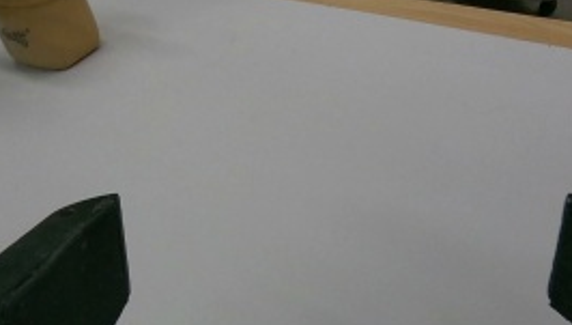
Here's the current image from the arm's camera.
Give the depth of the point at (198, 112) relative to the camera. Use centimeters. Tell me briefly. Answer: Maybe 34.5 cm.
Give the depth of the point at (287, 41) relative to the camera. Use centimeters. Tell me briefly. Answer: Maybe 41.6 cm.
Give the depth of the point at (216, 276) relative to the camera. Use centimeters. Tell me briefly. Answer: Maybe 23.2 cm.
Give the depth of the point at (317, 302) relative to the camera. Use centimeters. Tell me briefly. Answer: Maybe 21.6 cm.
Give the depth of the point at (209, 184) relative to the camera. Use centimeters. Tell me briefly. Answer: Maybe 28.4 cm.
Give the depth of the point at (327, 216) relative to the camera. Use centimeters. Tell me briefly. Answer: Maybe 25.6 cm.
Depth estimate for the point at (61, 257), please. Use centimeters. Tell me briefly. Answer: The point at (61, 257) sits about 6.9 cm away.
